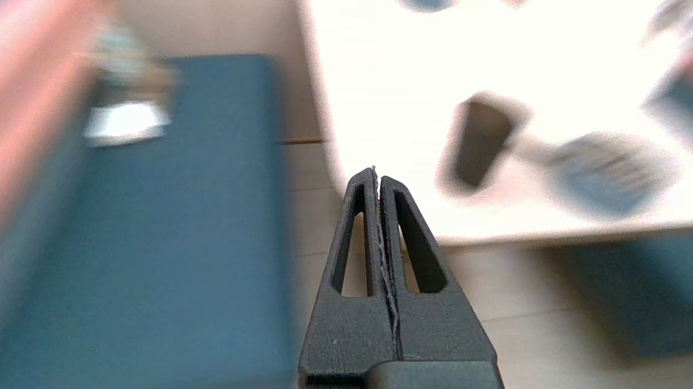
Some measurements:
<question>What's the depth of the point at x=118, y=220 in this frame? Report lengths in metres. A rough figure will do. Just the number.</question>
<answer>0.90</answer>
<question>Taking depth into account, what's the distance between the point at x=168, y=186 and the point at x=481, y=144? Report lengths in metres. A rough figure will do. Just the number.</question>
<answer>0.81</answer>
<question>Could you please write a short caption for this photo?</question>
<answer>A dark gripper points toward a blurred room with a white table and a blue padded seat.</answer>
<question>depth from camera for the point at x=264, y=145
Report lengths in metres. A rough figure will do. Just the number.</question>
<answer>1.11</answer>
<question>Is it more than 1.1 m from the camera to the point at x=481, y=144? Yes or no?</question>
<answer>No</answer>
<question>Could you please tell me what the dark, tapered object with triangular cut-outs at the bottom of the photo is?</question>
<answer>It is the robot's or hand-held device's gripper, with its two fingers close together.</answer>
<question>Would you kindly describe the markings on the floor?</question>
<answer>Thin, straight seam lines</answer>
